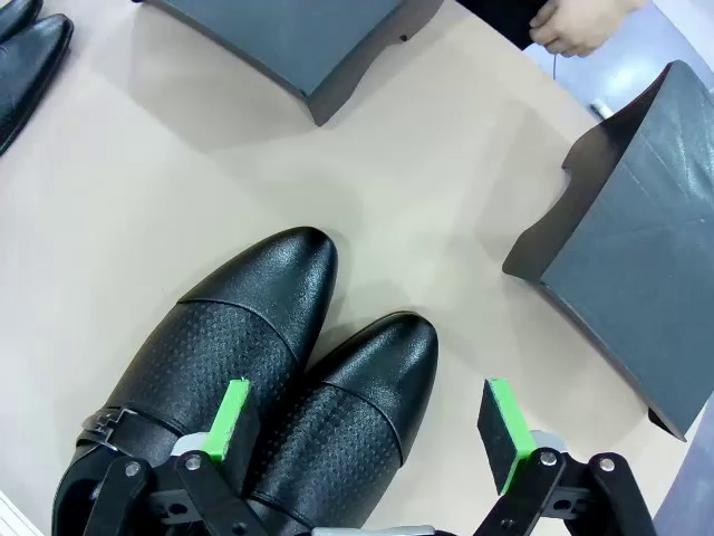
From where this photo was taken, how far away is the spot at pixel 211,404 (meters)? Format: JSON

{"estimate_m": 0.179}

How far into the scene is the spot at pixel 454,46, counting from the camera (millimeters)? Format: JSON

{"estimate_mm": 310}

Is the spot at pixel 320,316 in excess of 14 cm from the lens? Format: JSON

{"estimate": true}

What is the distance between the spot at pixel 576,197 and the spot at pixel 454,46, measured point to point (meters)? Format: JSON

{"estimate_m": 0.172}

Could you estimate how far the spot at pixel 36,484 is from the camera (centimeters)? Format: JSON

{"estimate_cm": 20.2}

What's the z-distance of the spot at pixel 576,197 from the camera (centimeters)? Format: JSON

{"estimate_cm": 25.0}

